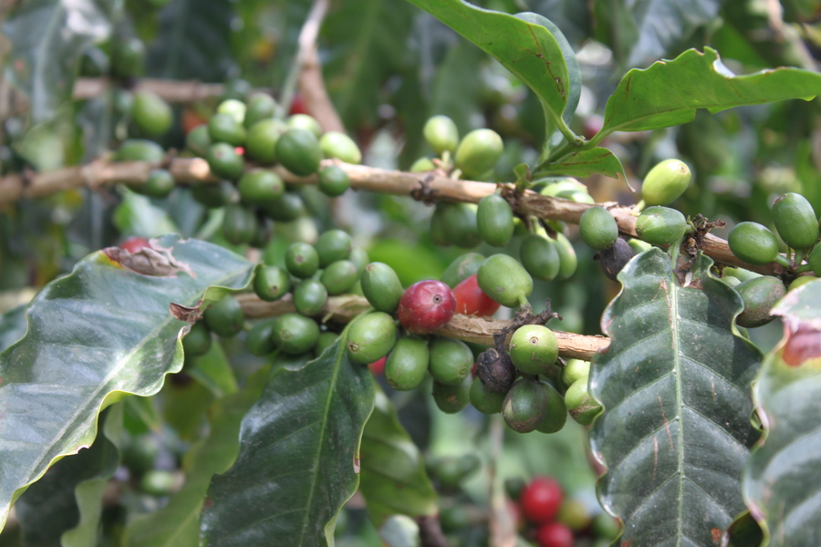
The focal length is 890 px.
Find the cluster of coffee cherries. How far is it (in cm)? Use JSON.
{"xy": [458, 357], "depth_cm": 24.6}
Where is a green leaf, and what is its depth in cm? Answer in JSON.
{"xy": [392, 468], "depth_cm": 30.3}
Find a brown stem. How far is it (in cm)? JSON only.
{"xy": [451, 329], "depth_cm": 25.1}
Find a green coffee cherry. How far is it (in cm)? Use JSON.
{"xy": [660, 225], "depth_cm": 23.1}
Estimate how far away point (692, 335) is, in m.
0.218
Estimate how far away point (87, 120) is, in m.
0.402
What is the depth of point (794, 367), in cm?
19.4
